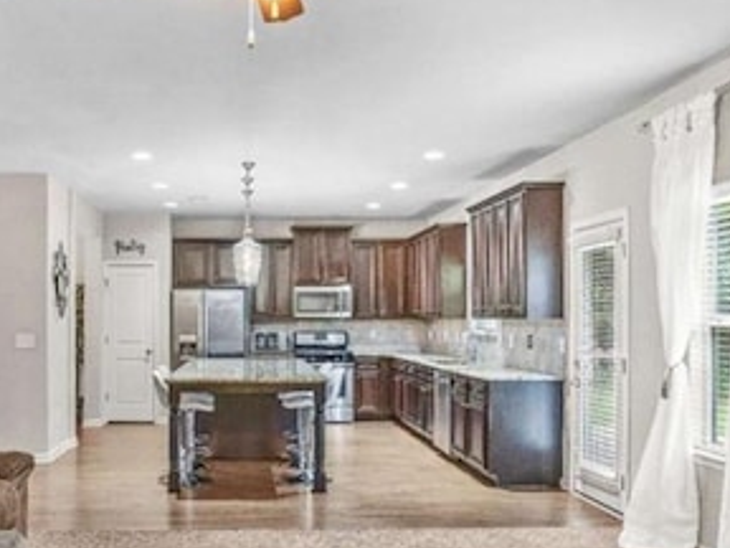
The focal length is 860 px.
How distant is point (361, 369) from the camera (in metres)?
11.0

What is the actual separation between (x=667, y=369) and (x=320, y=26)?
2.79m

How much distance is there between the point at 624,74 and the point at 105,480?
489cm

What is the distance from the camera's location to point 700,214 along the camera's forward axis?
16.1 ft

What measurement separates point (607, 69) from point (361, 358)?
6.67 metres

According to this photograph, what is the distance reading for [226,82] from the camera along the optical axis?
4.78m

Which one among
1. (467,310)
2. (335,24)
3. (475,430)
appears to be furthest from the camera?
(467,310)

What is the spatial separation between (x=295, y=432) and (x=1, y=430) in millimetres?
2698

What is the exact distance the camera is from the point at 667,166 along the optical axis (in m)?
5.17

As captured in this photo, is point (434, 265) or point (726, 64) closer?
point (726, 64)

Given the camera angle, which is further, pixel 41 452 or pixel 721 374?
pixel 41 452

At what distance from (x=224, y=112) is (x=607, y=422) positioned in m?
3.46

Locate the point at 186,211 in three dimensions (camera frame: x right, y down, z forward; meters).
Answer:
(-2.28, -0.78, 10.69)

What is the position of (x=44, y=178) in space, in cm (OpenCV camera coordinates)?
(-296, -88, 764)

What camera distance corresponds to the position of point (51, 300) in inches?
301

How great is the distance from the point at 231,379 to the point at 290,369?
103 cm

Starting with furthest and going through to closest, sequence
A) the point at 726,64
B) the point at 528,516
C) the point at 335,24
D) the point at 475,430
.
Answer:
the point at 475,430 > the point at 528,516 > the point at 726,64 > the point at 335,24

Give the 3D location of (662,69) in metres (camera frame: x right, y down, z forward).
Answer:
(1.58, -1.09, 4.91)

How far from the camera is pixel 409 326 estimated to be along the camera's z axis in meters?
11.6

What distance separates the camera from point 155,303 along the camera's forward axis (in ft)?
34.6

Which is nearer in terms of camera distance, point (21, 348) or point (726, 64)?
point (726, 64)

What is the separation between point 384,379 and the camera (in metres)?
11.0

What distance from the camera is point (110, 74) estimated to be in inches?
180
